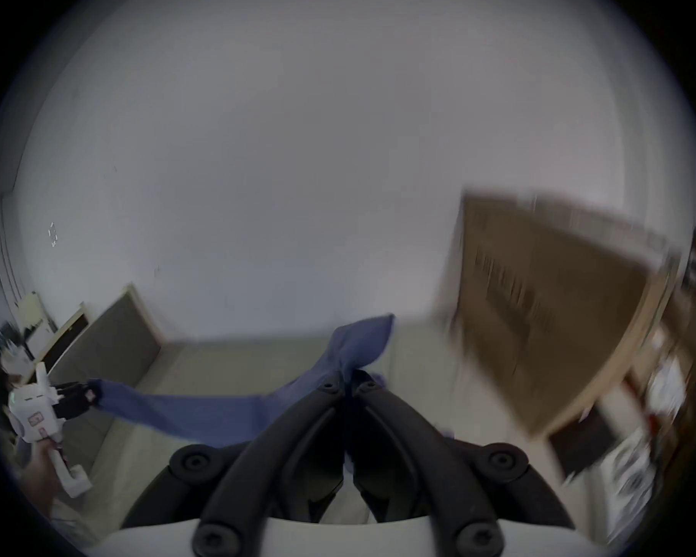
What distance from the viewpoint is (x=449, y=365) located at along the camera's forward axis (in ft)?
1.896

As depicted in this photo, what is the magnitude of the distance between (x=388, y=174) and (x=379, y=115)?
0.185 meters

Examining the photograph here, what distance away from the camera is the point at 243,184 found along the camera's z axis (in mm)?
596

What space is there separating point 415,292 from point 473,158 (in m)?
0.517

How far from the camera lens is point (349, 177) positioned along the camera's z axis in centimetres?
59.8

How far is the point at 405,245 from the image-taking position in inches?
27.54

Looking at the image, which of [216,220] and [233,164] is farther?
[216,220]

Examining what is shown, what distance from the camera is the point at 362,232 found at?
678 mm

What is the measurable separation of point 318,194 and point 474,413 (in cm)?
75.0

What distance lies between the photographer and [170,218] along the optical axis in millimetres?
627

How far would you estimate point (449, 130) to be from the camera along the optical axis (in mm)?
517

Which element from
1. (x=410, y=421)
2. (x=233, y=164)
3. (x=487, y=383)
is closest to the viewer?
(x=410, y=421)

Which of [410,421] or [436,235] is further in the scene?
[436,235]

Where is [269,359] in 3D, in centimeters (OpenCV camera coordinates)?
(-28.8, 29.6, 72.3)

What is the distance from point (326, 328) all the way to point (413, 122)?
0.786 meters

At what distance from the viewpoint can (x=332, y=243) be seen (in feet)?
2.278

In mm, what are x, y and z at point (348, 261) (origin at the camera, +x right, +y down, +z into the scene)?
(0, -57, 725)

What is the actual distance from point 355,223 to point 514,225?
1.488 ft

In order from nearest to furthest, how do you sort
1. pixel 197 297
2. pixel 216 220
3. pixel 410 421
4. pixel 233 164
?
1. pixel 410 421
2. pixel 233 164
3. pixel 216 220
4. pixel 197 297

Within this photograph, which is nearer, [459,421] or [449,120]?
[459,421]

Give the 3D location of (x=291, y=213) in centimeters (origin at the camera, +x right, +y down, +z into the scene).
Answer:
(-17.5, -20.4, 64.6)

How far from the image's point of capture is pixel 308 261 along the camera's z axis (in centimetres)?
72.4

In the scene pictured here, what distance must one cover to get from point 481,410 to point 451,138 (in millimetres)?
774
